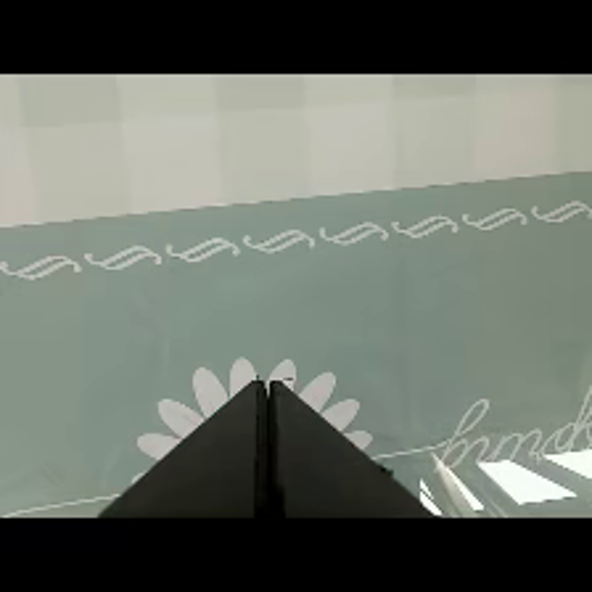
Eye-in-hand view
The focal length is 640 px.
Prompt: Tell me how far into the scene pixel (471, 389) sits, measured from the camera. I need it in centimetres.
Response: 32.5 centimetres

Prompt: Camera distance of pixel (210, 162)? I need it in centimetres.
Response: 27.7 centimetres

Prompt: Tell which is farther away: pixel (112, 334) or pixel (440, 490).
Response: pixel (440, 490)

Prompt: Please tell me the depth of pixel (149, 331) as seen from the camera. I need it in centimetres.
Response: 29.0 centimetres

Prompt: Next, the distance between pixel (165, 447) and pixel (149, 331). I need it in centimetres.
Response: 5.8 centimetres

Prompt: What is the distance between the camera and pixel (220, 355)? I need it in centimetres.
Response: 29.8 centimetres

